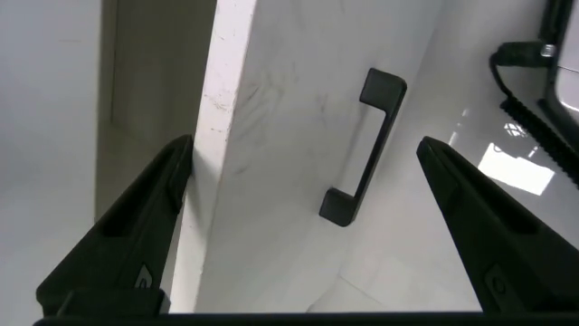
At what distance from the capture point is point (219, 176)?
0.350 feet

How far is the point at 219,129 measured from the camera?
10.3cm

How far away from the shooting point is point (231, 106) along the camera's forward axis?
0.334 feet

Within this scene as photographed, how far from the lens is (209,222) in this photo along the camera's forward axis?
0.373ft

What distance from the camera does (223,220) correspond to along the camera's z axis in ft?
0.391

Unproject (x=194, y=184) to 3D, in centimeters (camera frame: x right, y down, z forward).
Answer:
(-3.5, 0.6, 11.2)

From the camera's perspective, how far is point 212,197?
11.0 centimetres

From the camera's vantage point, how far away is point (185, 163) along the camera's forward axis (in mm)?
108

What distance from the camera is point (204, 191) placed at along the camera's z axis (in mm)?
111

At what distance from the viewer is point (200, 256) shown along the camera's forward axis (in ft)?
0.395
